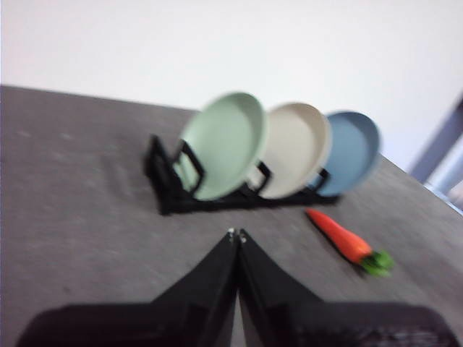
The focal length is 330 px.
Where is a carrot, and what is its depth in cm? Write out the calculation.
Pixel: (377, 263)
Edges: (315, 224), (388, 269)
Apparent span = √((388 - 315)² + (269 - 224)²) = 86 px
Actual span ≈ 14.4 cm
Depth = focal length · actual span / apparent span = 330 · 14.4 / 86 = 55.3 cm
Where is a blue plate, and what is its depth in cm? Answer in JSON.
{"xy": [352, 158], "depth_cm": 70.3}
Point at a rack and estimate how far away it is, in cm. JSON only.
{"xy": [176, 199], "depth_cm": 51.3}
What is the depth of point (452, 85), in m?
1.390
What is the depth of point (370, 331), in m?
0.052
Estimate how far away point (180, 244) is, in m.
0.468
